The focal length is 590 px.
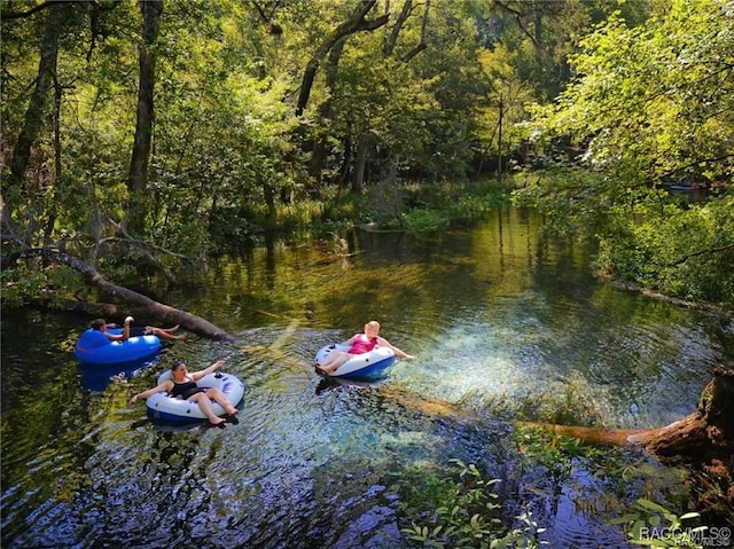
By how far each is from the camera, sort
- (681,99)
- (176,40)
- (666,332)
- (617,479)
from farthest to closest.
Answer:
(176,40), (666,332), (681,99), (617,479)

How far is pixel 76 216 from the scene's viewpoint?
522 inches

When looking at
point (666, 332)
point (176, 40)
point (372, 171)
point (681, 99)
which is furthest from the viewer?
point (372, 171)

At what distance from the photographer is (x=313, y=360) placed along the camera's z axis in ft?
32.9

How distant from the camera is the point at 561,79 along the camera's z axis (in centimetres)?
3919

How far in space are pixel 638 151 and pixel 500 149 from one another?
2846cm

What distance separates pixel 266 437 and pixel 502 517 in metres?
3.10

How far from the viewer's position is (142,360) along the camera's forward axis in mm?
10078

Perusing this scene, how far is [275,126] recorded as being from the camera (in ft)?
65.3

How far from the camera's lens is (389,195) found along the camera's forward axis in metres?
26.3

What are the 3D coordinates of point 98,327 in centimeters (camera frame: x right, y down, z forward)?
(-449, 88, 993)

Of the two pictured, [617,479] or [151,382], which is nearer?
[617,479]

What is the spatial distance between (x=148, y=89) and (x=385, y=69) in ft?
47.3

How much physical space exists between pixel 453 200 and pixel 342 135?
8.08m

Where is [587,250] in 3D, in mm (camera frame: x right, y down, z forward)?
(7006, -764, 18859)

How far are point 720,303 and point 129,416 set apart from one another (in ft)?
36.2

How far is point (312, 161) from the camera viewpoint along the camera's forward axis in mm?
27844

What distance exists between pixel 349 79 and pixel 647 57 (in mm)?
18770

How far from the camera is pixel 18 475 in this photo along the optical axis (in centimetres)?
646

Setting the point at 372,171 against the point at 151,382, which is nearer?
the point at 151,382

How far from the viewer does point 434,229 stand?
2430 cm

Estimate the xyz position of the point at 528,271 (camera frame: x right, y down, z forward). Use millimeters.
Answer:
(4432, -95, 16344)

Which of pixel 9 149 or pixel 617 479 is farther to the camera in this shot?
pixel 9 149
